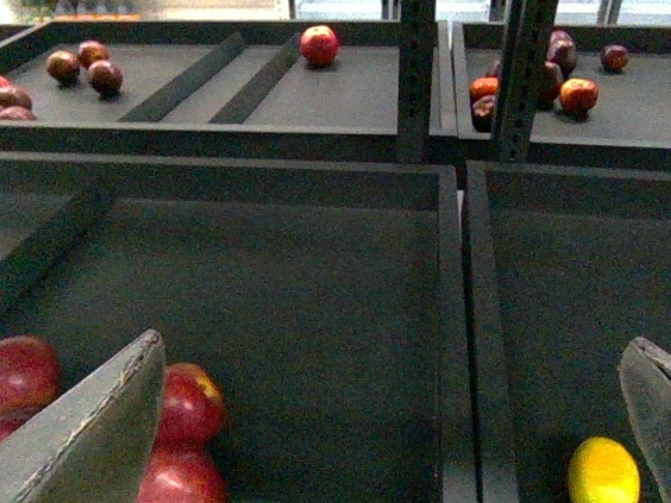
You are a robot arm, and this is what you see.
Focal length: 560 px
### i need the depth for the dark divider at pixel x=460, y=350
Approximately 0.564m.

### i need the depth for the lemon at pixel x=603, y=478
Approximately 0.455m.

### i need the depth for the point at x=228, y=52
Approximately 1.554m.

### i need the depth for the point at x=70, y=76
Approximately 1.409m.

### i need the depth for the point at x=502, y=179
Approximately 0.843m.

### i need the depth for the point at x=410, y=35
Approximately 0.772m.

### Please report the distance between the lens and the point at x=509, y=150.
Approximately 0.852m.

